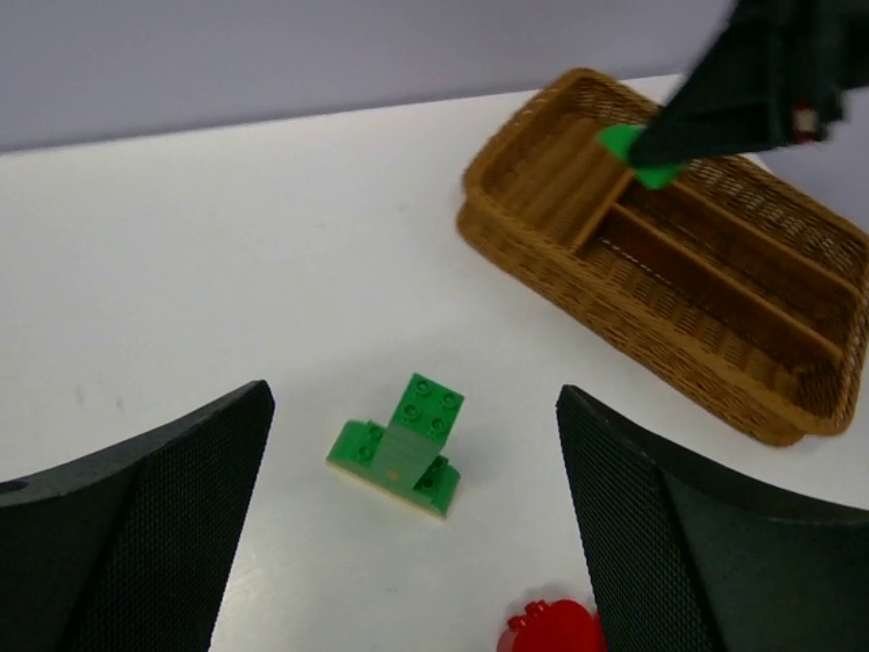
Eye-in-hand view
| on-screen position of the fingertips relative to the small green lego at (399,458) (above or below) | above |
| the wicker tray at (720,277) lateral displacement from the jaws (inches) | right: 11 |
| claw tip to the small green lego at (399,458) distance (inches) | 7 |
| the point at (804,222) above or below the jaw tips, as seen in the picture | above |
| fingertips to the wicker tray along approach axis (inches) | 11 |
